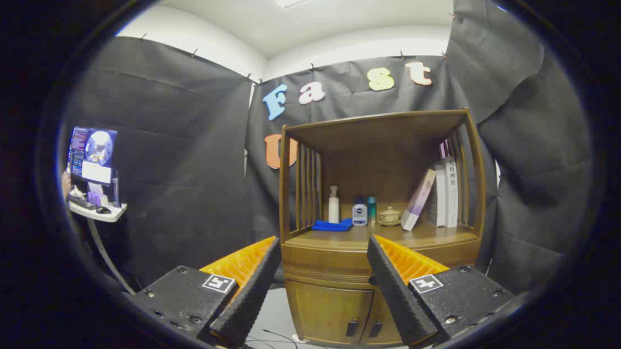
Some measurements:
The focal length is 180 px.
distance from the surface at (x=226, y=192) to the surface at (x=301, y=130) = 37.6 in.
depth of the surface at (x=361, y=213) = 31.9 in.
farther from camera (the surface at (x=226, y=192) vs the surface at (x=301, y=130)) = The surface at (x=226, y=192).
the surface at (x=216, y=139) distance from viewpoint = 49.0 in.
